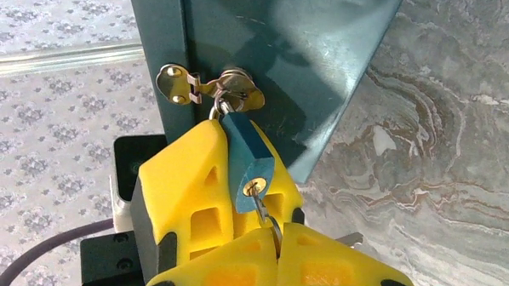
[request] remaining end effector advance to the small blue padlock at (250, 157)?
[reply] 0.017 m along the approach axis.
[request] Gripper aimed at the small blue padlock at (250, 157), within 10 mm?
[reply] No.
